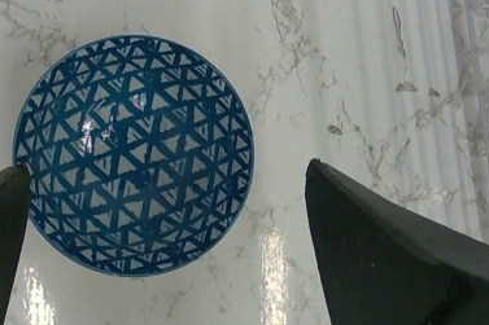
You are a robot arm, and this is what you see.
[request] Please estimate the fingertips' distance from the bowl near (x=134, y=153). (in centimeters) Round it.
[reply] approximately 15 centimetres
